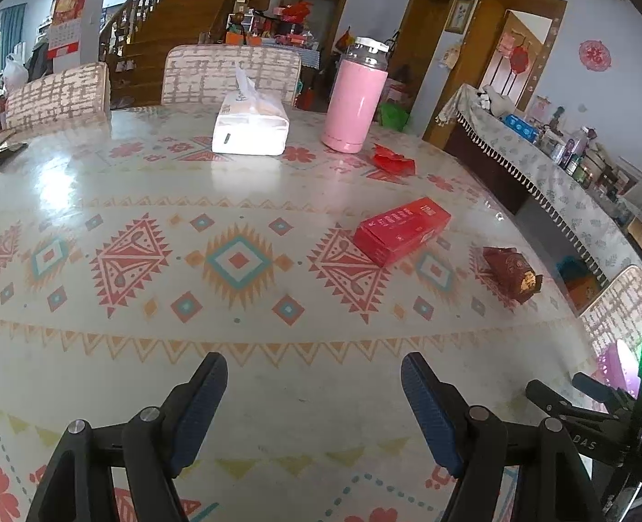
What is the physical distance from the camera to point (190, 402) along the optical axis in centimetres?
7.2

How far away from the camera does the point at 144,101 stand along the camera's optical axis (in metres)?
2.17

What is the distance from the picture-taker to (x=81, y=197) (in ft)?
0.72

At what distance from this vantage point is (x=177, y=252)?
20.3 cm

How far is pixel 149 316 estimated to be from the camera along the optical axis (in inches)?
6.27

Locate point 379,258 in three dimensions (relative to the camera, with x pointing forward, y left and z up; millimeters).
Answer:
(242, -52, 2)

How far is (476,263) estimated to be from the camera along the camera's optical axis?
0.30 m

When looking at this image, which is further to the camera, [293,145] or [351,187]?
[293,145]

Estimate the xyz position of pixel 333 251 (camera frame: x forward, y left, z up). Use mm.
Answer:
(247, -11, 8)

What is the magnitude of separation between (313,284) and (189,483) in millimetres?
162

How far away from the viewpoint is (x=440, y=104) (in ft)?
7.33

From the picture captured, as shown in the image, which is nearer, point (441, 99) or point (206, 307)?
point (206, 307)

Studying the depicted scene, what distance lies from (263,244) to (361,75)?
278 millimetres

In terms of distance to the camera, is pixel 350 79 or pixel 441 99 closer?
pixel 350 79

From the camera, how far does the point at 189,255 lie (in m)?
0.20

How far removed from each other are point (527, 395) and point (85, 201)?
0.48m

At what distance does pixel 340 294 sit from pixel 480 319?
0.14 meters

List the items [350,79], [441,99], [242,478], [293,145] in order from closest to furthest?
[242,478], [350,79], [293,145], [441,99]

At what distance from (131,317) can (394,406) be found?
0.18 m

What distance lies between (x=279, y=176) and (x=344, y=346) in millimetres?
216

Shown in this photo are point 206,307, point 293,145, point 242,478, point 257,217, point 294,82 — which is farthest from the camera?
point 294,82

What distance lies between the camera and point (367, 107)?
0.36 metres

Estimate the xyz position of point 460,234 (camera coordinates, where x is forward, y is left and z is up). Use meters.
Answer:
(0.334, -0.182, 0.038)
